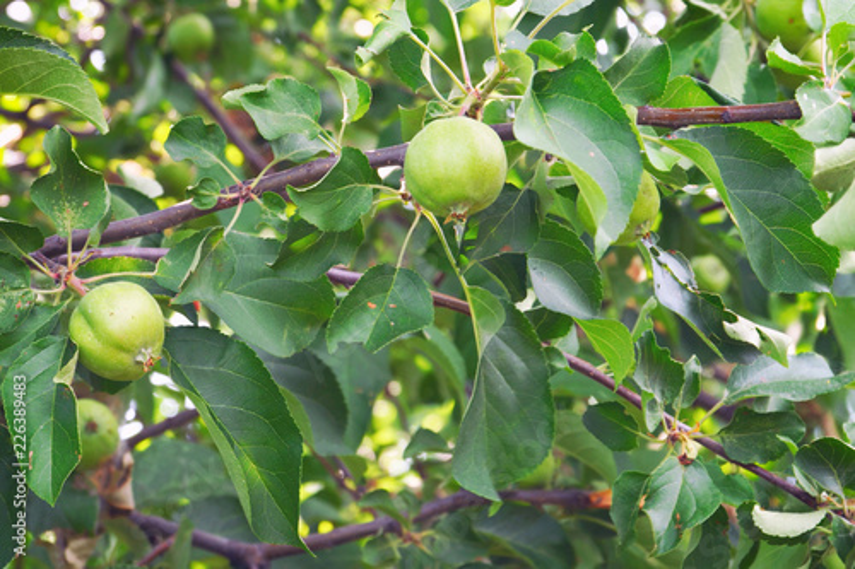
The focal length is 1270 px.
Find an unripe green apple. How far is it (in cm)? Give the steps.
Position in the image: (455, 166)
Edges: (407, 187), (503, 147)
Span in the image = sqrt((503 - 407)^2 + (187 - 147)^2) = 104 px
True span ≈ 3.8 cm
Depth = focal length * true span / span in the image = 1270 * 3.8 / 104 = 46.4 cm
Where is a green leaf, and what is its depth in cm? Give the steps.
Position in the image: (243, 426)
Edges: (197, 328), (301, 545)
Span in the image = sqrt((301 - 197)^2 + (545 - 328)^2) = 241 px
True span ≈ 9.8 cm
Depth = focal length * true span / span in the image = 1270 * 9.8 / 241 = 51.6 cm
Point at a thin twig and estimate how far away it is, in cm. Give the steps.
Position in the image: (394, 158)
Edges: (45, 240), (794, 101)
Span in the image = sqrt((794 - 45)^2 + (240 - 101)^2) = 762 px
True span ≈ 31.5 cm
Depth = focal length * true span / span in the image = 1270 * 31.5 / 762 = 52.5 cm
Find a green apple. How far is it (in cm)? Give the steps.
Position in the image: (118, 330)
Edges: (110, 282), (127, 380)
Span in the image = sqrt((127 - 110)^2 + (380 - 282)^2) = 99 px
True span ≈ 3.9 cm
Depth = focal length * true span / span in the image = 1270 * 3.9 / 99 = 50.0 cm
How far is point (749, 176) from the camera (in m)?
0.497
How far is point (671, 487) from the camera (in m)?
0.529
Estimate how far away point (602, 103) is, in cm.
44.9
